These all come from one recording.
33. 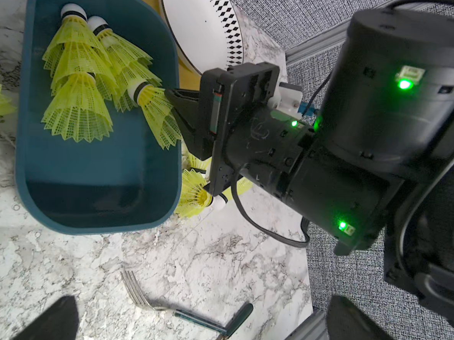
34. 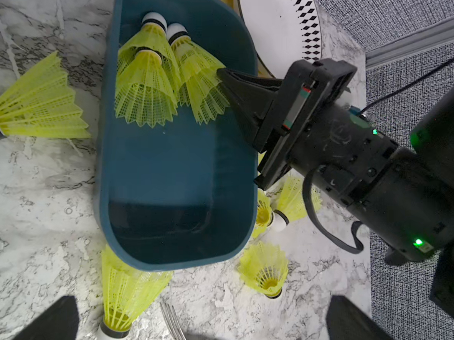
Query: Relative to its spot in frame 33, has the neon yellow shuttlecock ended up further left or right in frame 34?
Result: right
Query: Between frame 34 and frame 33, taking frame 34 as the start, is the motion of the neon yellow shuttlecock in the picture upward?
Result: yes
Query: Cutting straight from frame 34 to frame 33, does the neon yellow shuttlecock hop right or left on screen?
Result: left
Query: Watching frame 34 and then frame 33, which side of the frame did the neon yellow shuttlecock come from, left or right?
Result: right
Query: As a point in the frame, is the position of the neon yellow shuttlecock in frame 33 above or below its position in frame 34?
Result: above
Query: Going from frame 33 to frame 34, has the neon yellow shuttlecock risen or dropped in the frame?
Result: dropped
